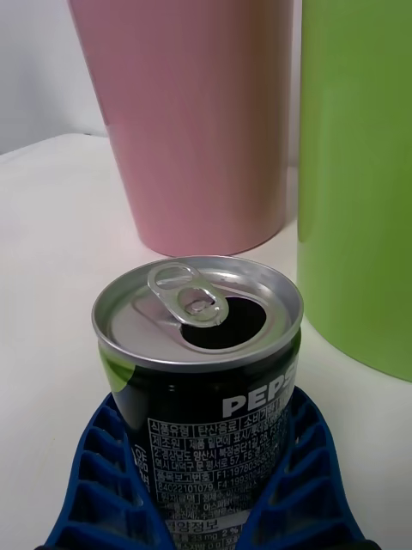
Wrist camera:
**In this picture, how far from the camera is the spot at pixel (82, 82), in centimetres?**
approximately 60.4cm

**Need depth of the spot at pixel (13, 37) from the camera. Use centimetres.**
approximately 64.6cm

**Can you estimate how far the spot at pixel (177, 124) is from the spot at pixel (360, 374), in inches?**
approximately 7.6in

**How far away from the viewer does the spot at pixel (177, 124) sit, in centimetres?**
approximately 22.6cm

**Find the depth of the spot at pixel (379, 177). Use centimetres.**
approximately 13.1cm

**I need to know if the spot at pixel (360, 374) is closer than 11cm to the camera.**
nope

